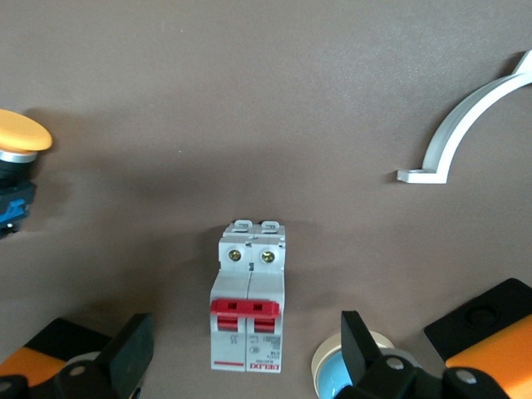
How far must the end effector travel sideways and vertically to aim directly at the breaker at pixel (248, 288) (cm)? 0.1 right, 1.7 up
What is the two-direction offset between the gripper axis and the white arc clamp at pixel (445, 140) (cm)? 11.0 right, 9.1 up
How far forward is the white arc clamp at pixel (445, 140), measured from the fingertips along where the gripper points (cm)? Just the number. 2.4
